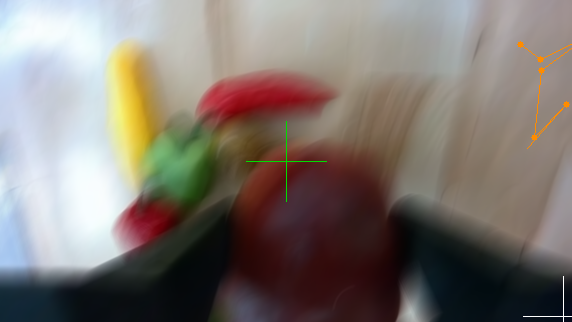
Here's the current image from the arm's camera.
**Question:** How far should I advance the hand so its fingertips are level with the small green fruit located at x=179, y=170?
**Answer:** 16 millimetres.

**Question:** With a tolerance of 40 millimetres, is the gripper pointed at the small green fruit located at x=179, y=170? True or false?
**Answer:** False.

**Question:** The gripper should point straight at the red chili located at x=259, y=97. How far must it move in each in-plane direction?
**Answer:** 22 millimetres to the left, 40 millimetres up.

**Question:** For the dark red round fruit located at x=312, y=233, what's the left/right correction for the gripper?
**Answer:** 3 millimetres to the left.

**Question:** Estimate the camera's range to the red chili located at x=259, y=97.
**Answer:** 119 millimetres.

